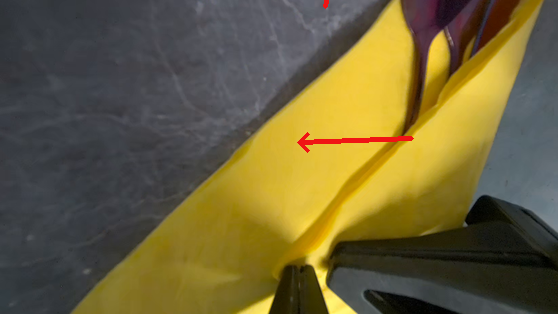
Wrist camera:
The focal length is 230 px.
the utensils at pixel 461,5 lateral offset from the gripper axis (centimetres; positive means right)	6.0
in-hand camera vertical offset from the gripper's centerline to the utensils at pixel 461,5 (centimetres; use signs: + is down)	-9.4
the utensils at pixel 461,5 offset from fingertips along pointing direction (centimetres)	3.3
